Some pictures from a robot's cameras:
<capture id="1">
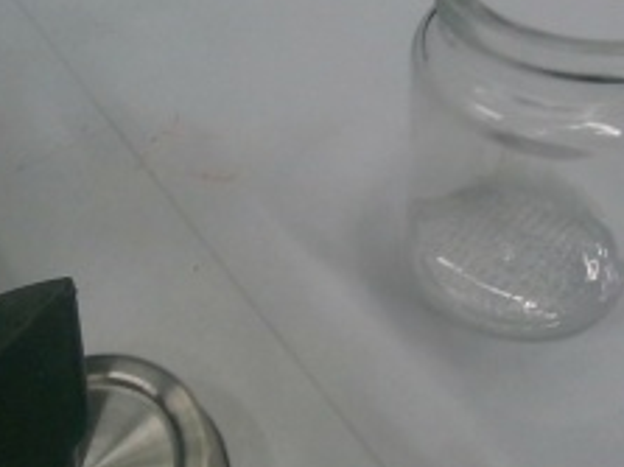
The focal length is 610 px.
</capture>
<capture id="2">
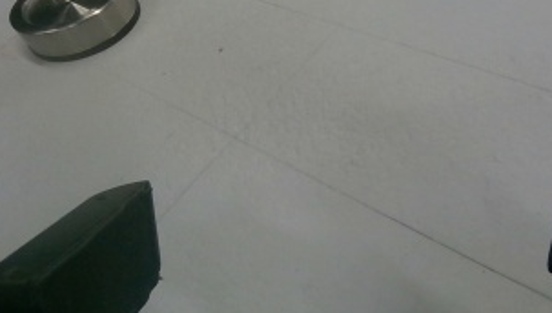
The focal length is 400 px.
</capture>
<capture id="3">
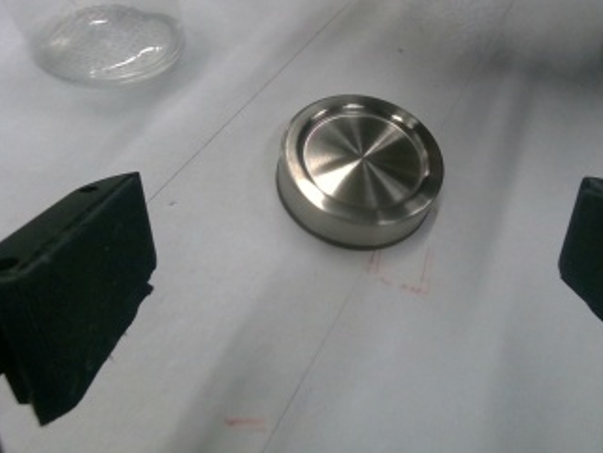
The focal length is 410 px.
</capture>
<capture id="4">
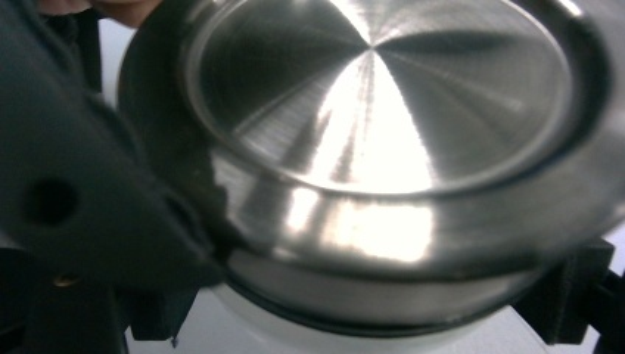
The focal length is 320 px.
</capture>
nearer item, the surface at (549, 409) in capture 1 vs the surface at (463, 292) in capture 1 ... The surface at (549, 409) in capture 1.
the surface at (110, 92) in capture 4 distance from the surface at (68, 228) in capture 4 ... 0.30 meters.
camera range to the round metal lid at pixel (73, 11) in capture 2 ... 0.25 meters.
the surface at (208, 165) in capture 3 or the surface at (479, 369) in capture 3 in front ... The surface at (479, 369) in capture 3.
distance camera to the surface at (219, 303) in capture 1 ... 0.21 meters.
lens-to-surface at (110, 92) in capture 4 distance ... 0.29 meters.
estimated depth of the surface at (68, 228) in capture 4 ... 0.04 meters.
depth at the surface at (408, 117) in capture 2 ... 0.18 meters.
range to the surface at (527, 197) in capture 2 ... 0.14 meters.
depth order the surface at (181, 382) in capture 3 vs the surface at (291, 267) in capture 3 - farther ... The surface at (291, 267) in capture 3.
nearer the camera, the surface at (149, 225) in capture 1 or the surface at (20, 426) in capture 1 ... The surface at (20, 426) in capture 1.
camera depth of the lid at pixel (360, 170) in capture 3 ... 0.17 meters.
